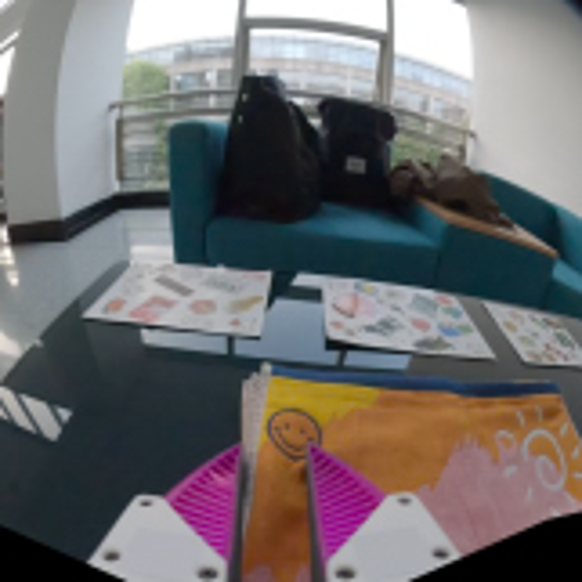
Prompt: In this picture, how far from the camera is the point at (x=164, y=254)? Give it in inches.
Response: roughly 67.5 in

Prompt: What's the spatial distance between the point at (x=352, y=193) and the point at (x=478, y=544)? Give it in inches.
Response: roughly 43.3 in

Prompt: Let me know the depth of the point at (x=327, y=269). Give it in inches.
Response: roughly 30.4 in

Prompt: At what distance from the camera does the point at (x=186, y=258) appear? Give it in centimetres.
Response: roughly 79.6 cm

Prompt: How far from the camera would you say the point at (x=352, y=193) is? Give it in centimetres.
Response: roughly 108.9 cm

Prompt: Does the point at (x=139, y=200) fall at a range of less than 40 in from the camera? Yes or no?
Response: no

